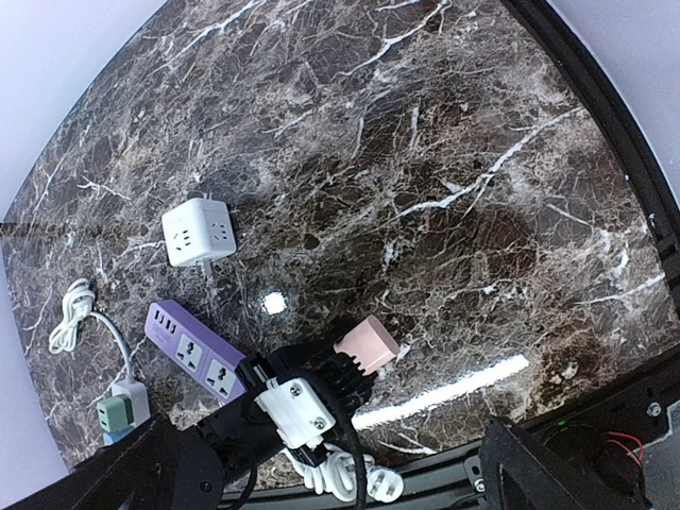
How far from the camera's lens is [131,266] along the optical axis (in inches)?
17.94

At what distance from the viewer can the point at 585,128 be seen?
0.255 metres

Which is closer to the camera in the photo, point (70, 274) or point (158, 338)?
point (158, 338)

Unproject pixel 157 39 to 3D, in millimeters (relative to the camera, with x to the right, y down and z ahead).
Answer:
(-262, -328, 445)

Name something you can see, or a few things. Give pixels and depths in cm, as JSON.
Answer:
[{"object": "purple power strip", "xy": [198, 345], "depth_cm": 37.1}, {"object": "white cube socket", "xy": [197, 231], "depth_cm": 33.6}, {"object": "pale adapter block", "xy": [113, 409], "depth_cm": 39.2}]

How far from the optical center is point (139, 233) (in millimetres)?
448

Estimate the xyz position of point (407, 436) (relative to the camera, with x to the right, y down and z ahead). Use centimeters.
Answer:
(7.5, 17.5, 31.9)

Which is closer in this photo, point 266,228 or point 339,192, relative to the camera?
point 339,192

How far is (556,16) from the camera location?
10.24 inches

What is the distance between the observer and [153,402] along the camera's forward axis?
44.8 cm

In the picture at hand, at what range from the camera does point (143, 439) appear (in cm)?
7.5

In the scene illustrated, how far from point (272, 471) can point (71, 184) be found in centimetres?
56.4

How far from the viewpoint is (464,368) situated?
11.80 inches

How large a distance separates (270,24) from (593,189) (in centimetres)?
38.7

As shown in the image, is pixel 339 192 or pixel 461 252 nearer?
pixel 461 252

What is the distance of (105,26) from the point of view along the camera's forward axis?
44.5 cm

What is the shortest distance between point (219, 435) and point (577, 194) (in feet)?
1.132

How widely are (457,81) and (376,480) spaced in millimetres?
378
